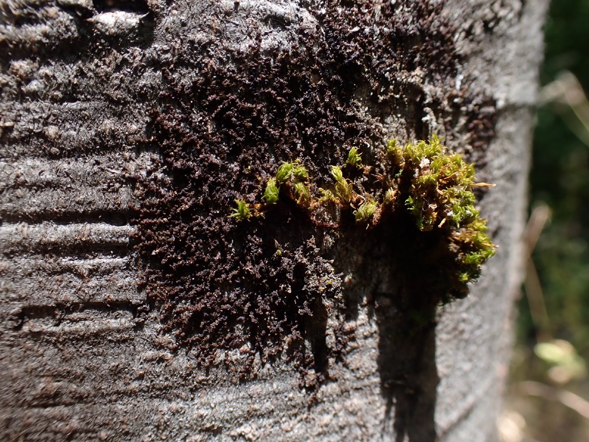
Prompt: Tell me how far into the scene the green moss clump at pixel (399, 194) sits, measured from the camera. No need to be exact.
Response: 8 cm

